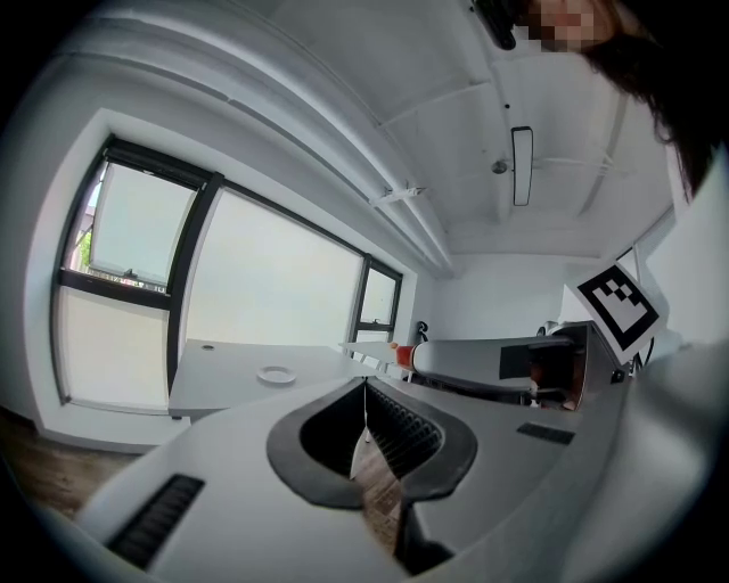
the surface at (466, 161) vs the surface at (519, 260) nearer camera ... the surface at (466, 161)
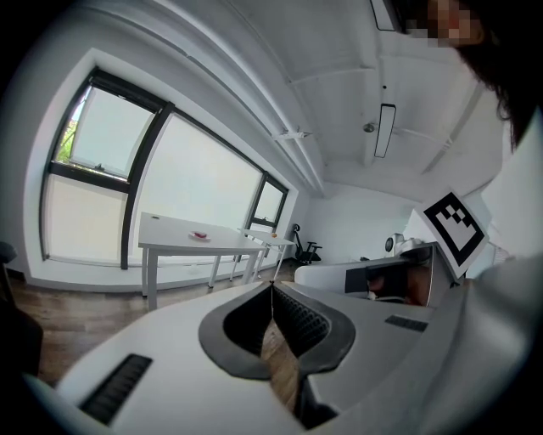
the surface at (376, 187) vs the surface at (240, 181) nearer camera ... the surface at (240, 181)
